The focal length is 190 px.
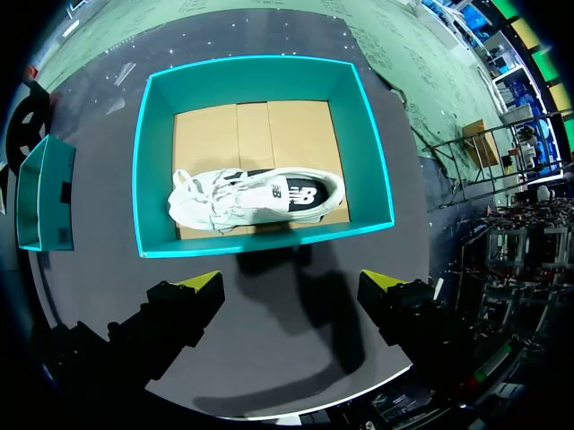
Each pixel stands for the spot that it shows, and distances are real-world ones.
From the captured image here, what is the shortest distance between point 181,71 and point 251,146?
206 millimetres

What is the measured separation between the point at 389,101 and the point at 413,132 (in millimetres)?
1348

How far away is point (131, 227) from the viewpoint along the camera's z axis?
30.3cm

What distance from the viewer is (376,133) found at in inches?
10.40

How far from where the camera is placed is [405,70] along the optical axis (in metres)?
1.509

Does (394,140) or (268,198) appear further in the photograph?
(394,140)

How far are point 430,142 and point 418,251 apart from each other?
1623 mm

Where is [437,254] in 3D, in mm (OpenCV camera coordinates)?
(1390, 462, 1378)

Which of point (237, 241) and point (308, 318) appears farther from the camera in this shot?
point (308, 318)

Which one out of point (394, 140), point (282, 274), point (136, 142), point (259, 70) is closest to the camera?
point (136, 142)

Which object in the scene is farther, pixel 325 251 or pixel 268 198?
pixel 325 251

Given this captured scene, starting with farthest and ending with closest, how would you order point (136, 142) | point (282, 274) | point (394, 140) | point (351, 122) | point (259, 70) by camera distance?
point (394, 140), point (282, 274), point (351, 122), point (259, 70), point (136, 142)

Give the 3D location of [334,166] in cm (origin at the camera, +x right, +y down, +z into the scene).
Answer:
(9.2, -8.6, 38.9)

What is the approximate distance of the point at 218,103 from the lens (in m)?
0.340

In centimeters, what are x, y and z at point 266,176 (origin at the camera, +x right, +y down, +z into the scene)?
(-3.5, -4.3, 26.5)

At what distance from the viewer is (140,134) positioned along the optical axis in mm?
198

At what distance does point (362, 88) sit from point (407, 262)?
0.428 m

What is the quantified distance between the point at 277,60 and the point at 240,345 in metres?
0.567

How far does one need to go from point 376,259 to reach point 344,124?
0.309m

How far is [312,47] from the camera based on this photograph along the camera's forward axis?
50.60 inches

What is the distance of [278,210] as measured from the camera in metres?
0.265

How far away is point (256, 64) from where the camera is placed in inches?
9.97

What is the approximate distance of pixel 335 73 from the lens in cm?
29.4
